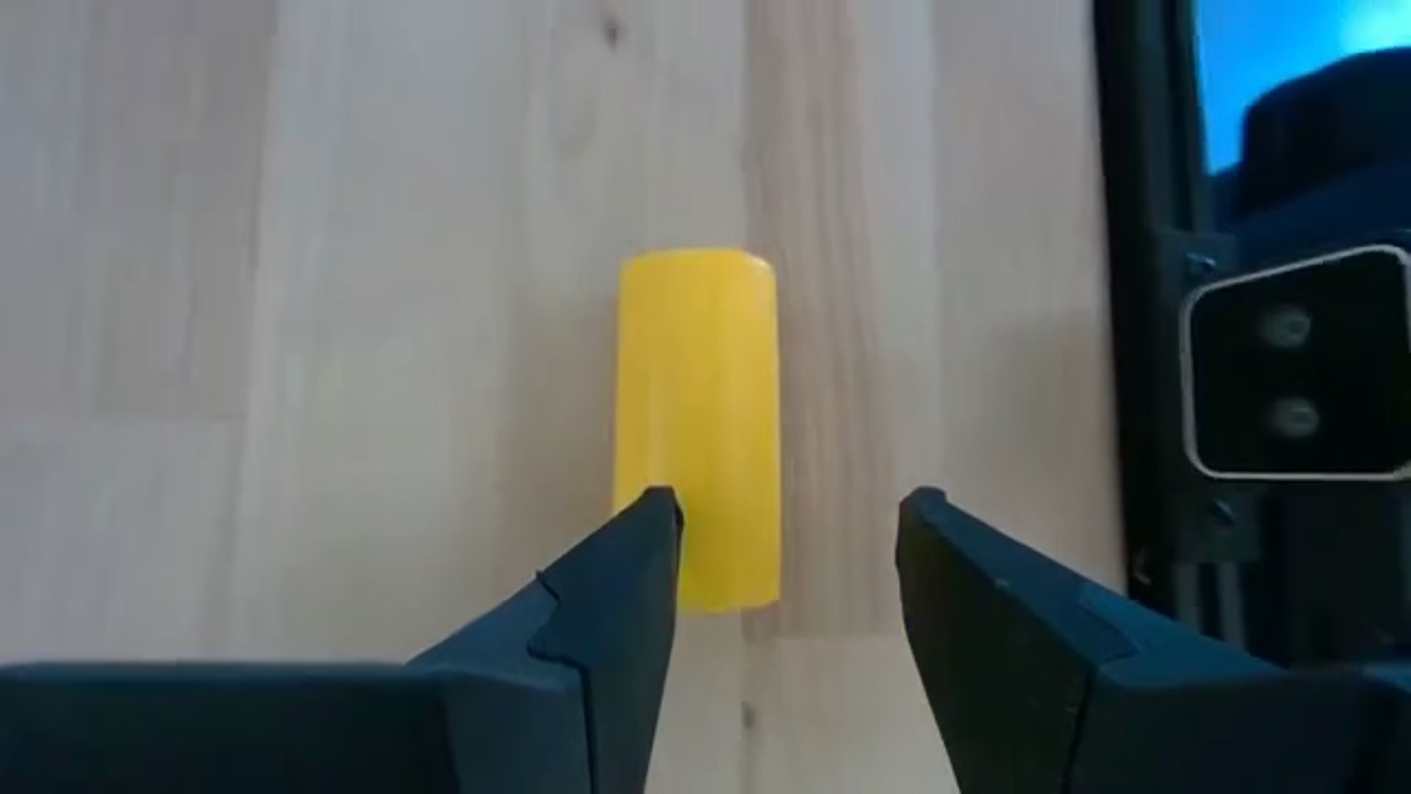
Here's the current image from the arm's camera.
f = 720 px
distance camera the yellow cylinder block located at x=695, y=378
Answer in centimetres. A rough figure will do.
12 cm from the camera.

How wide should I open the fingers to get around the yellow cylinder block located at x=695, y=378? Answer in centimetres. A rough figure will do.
Looks like 3 cm.

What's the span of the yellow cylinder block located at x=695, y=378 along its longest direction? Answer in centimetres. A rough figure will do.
I'd put the yellow cylinder block located at x=695, y=378 at 6 cm.

